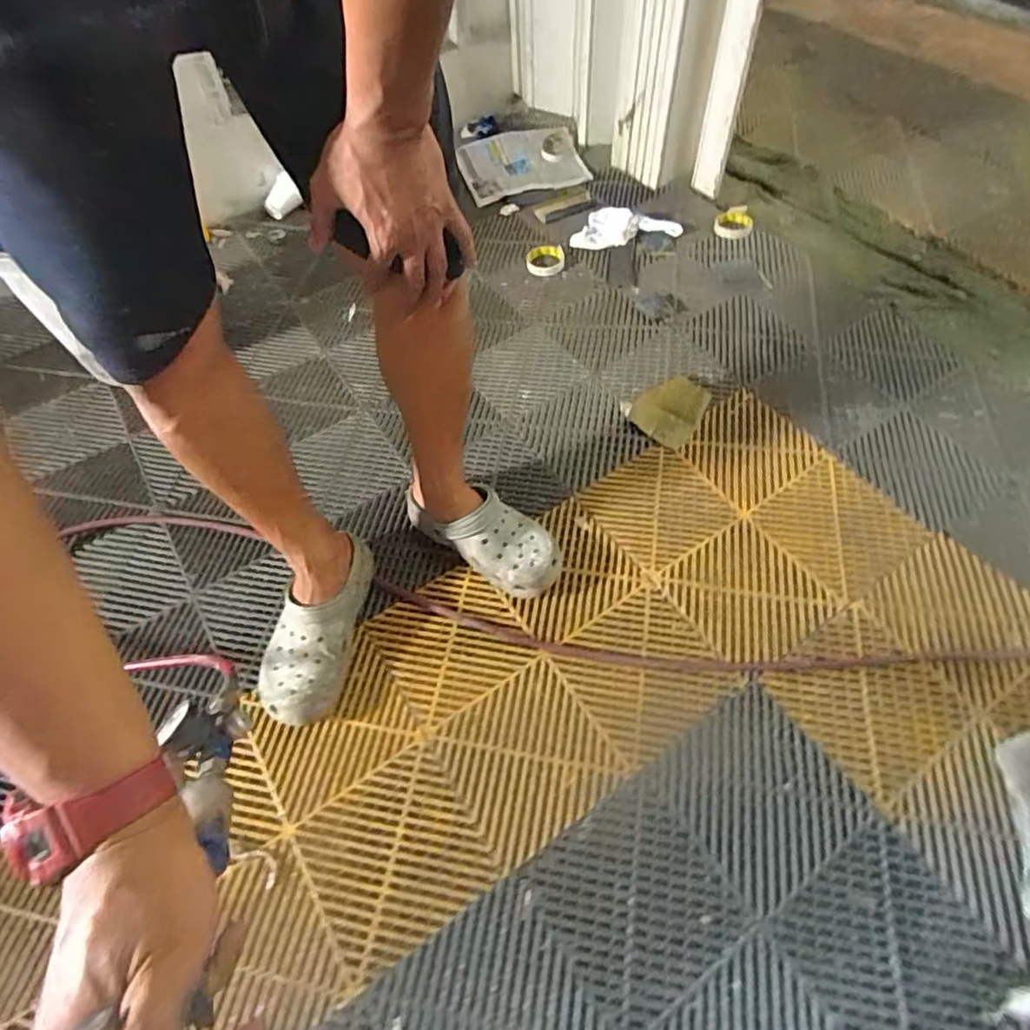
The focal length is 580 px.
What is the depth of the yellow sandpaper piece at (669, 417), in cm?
107.2
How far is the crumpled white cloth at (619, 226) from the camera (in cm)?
135.8
